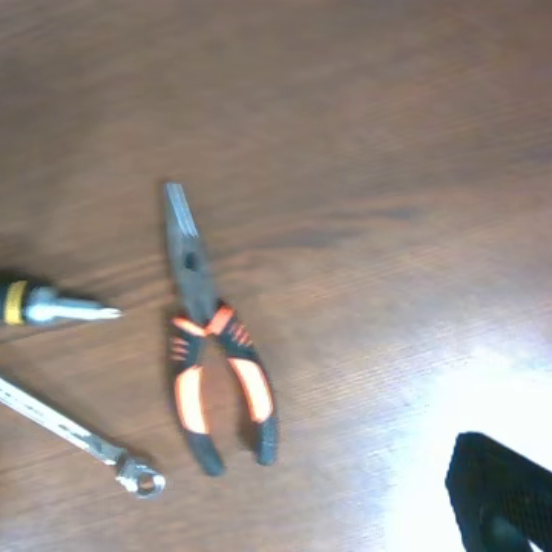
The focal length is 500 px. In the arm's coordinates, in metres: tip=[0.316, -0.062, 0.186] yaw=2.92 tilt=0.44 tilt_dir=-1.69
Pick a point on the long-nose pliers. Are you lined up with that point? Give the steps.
Long-nose pliers: pixel (210, 321)
Spot straight below the gripper: (225, 341)
Gap right in the image: about -0.009 m
Gap up in the image: about 0.011 m
Image right, in the arm's axes = (cos(yaw), sin(yaw)) = (cos(2.92), sin(2.92)) = (-0.976, 0.220)
Image up, in the arm's axes = (-sin(yaw), cos(yaw)) = (-0.220, -0.976)
Move = gap right * image right + gap up * image up = -0.009 * (-0.976, 0.220) + 0.011 * (-0.220, -0.976) = (0.006, -0.013) m
Goal = tip + move = (0.316, -0.062) + (0.006, -0.013) = (0.322, -0.075) m
Distance to move = sqrt(0.006^2 + (-0.013)^2) = 0.014 m
Lined up (within 0.02 m)? 0.014 < 0.02, so yes
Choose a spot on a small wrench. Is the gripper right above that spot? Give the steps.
Small wrench: pixel (140, 477)
Spot straight below the gripper: (225, 341)
Gap right in the image: about -0.050 m
Gap up in the image: about -0.083 m
Image right, in the arm's axes = (cos(yaw), sin(yaw)) = (cos(2.92), sin(2.92)) = (-0.976, 0.220)
Image up, in the arm's axes = (-sin(yaw), cos(yaw)) = (-0.220, -0.976)
Move = gap right * image right + gap up * image up = -0.050 * (-0.976, 0.220) + (-0.083) * (-0.220, -0.976) = (0.067, 0.070) m
Goal = tip + move = (0.316, -0.062) + (0.067, 0.070) = (0.383, 0.008) m
Distance to move = sqrt(0.067^2 + 0.070^2) = 0.097 m
Lined up (within 0.02 m)? 0.097 >= 0.02, so no
